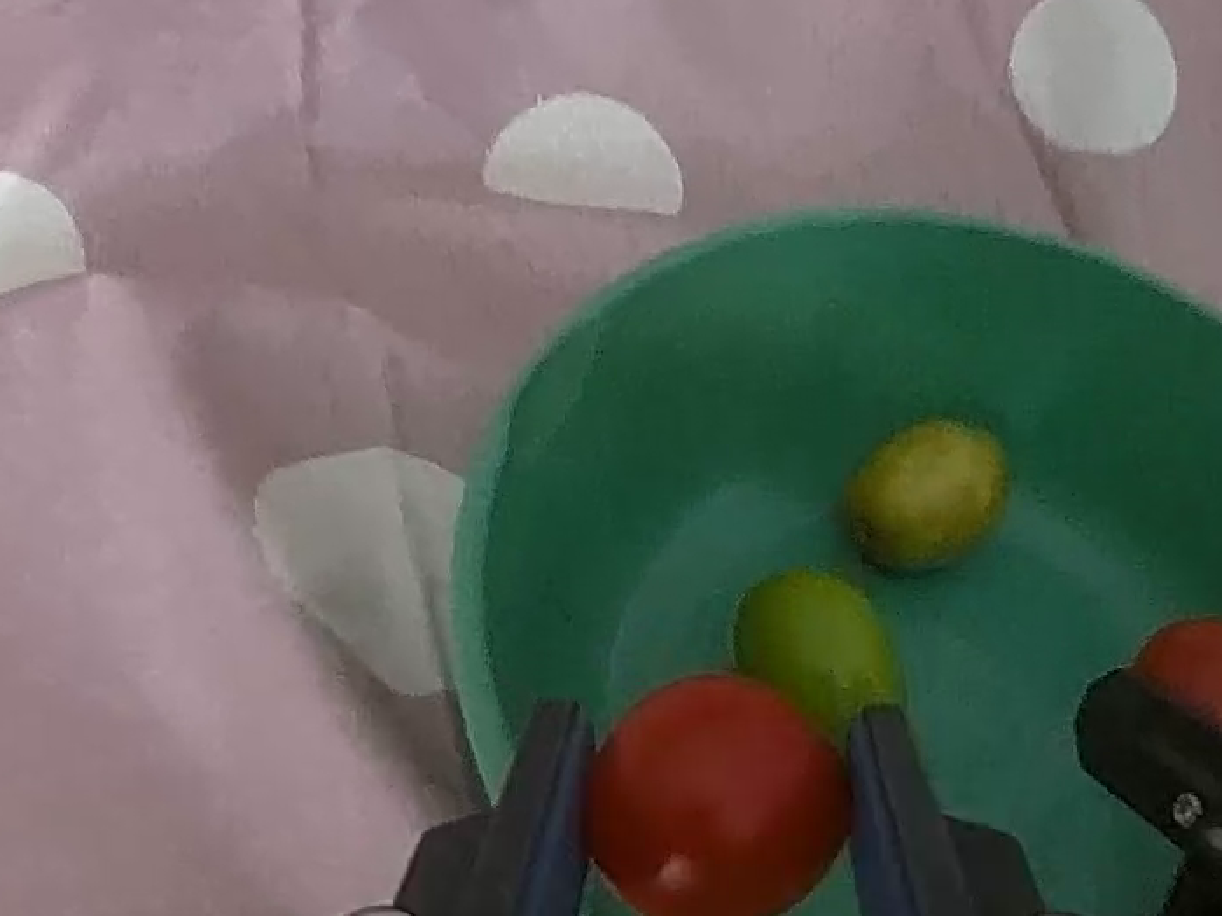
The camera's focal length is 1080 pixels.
Q: Is the red tomato located at (714, 811)'s width bigger than 0.5 inches?
A: Yes
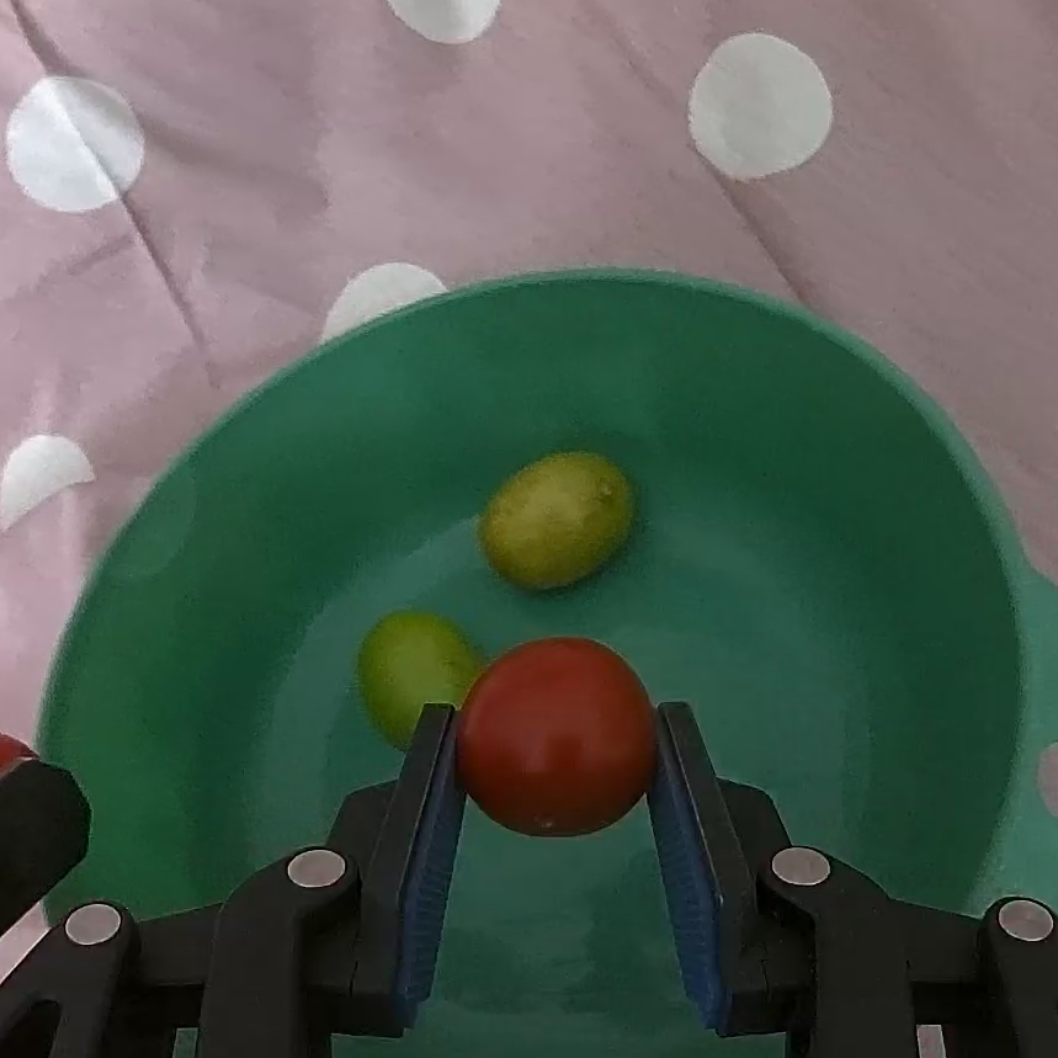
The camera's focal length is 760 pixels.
Q: Is the green fruit located at (558, 522)'s width bigger than 3 inches?
A: No
